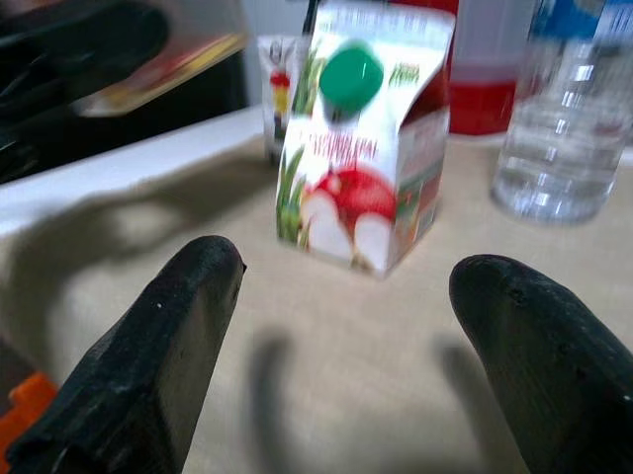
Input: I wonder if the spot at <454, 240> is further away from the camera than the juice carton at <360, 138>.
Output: Yes.
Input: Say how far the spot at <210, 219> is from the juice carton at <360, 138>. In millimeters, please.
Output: 117 mm.
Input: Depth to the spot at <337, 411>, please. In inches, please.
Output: 5.1 in.
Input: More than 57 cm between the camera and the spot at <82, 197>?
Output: No.
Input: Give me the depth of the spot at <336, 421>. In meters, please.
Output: 0.127 m.
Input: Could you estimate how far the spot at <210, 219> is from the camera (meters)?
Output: 0.248 m.
